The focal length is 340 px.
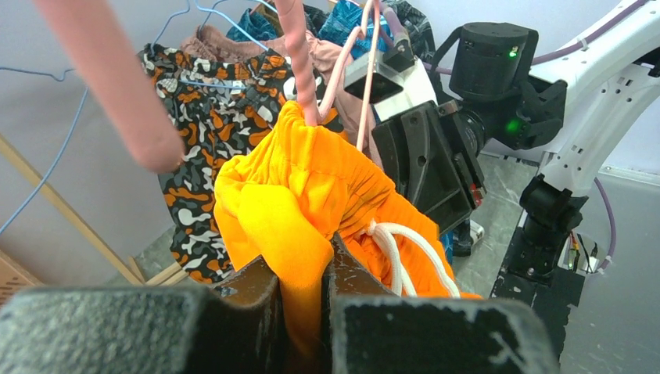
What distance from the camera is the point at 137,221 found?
2.512 ft

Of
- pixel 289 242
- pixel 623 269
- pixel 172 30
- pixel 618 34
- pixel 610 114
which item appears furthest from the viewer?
pixel 172 30

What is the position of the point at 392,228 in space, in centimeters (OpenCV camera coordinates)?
(2.8, 1.9, 15.2)

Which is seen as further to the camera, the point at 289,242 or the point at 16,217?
the point at 16,217

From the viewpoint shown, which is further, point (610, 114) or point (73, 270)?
point (73, 270)

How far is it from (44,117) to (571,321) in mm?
941

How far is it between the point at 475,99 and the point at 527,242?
0.424 meters

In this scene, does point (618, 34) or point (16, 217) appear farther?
point (16, 217)

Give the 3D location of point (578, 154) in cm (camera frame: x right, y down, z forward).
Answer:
(37.7, -4.9, 51.0)

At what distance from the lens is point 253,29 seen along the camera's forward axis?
2.037 feet

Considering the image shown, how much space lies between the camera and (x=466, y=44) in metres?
0.302

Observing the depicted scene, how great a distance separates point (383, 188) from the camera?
149 millimetres

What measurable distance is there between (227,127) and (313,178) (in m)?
0.527

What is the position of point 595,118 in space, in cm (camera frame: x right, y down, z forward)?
(38.0, -9.8, 48.1)

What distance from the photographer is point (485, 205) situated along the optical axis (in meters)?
0.734

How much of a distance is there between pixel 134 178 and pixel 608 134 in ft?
2.847

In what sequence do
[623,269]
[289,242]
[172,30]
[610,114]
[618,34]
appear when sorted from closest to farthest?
[289,242] → [618,34] → [610,114] → [623,269] → [172,30]

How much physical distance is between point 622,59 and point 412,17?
0.982 ft

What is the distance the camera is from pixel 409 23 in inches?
22.21

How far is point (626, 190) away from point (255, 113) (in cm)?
76.8

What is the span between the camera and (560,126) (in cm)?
35.2

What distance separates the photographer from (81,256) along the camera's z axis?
0.695m

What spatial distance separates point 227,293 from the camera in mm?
73
